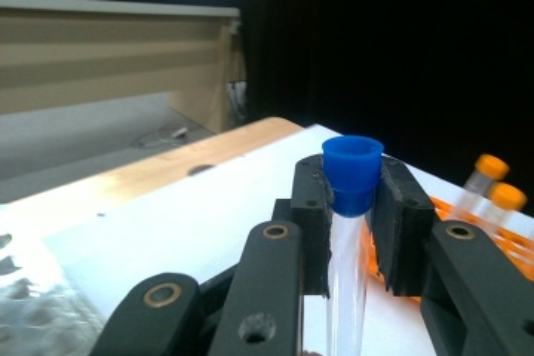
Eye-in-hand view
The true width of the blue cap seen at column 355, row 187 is 1.6 centimetres.
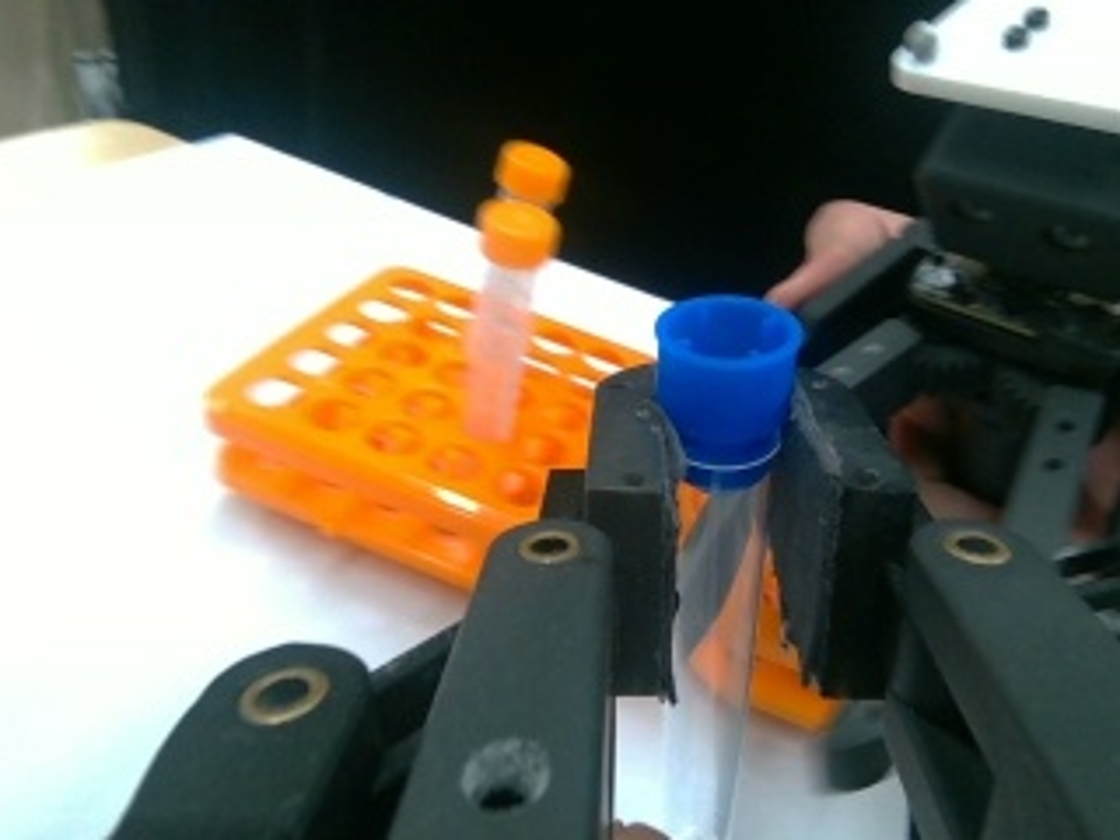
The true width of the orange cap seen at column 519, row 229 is 2.1 centimetres.
